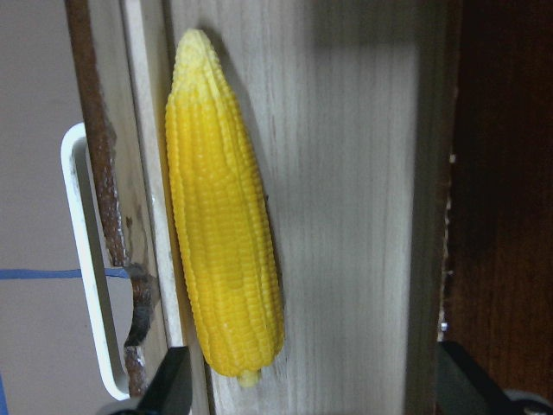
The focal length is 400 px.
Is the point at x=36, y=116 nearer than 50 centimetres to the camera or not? Yep
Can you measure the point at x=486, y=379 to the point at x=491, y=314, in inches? I'd say 2.4 inches.
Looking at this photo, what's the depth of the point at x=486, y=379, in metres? 0.116 metres.
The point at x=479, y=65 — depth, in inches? About 5.9 inches from the camera.
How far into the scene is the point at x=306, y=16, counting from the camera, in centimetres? 18.3 centimetres from the camera.
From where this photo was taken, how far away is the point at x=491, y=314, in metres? Somewhere near 0.170 metres.
